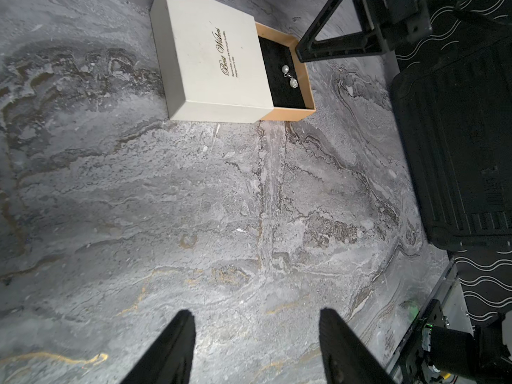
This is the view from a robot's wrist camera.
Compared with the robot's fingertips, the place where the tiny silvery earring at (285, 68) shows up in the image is higher.
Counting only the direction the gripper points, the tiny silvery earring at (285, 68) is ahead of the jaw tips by 237 millimetres.
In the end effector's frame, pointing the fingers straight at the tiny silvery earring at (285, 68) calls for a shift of 32 millimetres to the right and 82 millimetres up.
